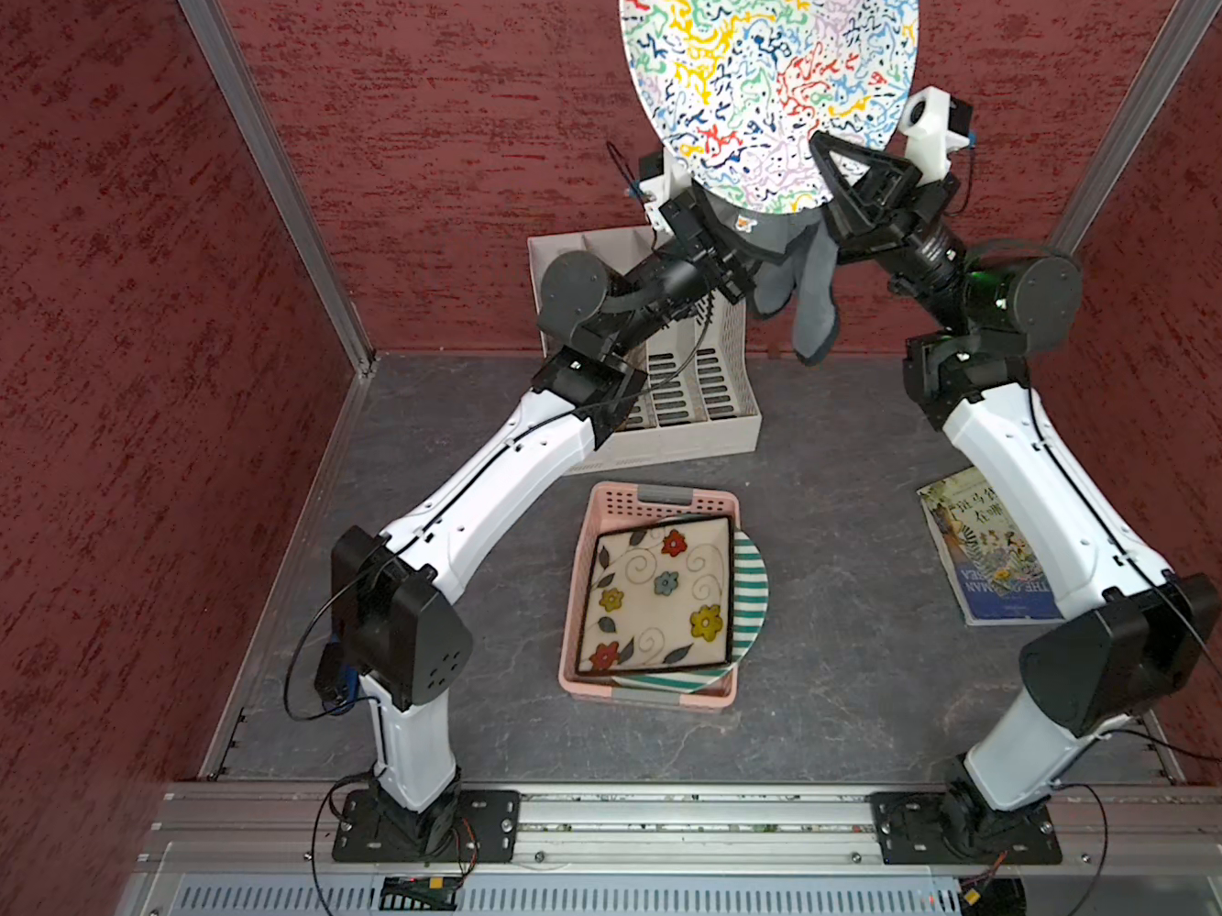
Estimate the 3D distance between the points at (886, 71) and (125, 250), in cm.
77.3
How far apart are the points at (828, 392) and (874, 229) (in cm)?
70.9
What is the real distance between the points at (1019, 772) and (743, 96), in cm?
60.0
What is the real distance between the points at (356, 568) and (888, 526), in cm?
79.3
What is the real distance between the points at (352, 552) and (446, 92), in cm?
67.9
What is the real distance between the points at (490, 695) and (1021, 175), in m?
1.054
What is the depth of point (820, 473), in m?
1.071
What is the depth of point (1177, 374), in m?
0.851
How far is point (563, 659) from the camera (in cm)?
79.5
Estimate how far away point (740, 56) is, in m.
0.457
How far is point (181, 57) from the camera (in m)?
0.789
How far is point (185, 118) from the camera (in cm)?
80.0
